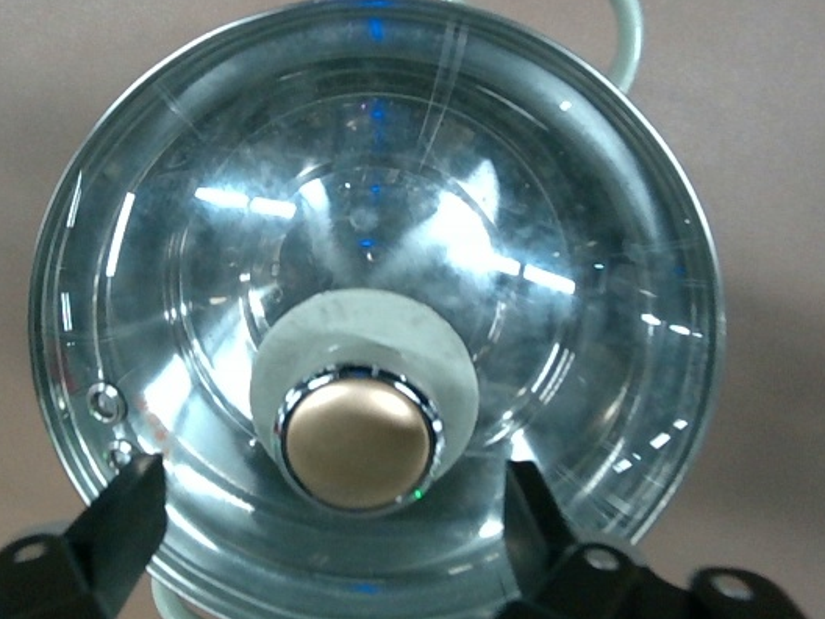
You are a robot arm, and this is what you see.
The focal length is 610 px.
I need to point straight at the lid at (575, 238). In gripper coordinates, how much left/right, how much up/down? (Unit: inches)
3.4 to the right, then 2.6 up

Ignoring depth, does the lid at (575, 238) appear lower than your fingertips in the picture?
no

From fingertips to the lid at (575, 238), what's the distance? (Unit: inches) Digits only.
5.2

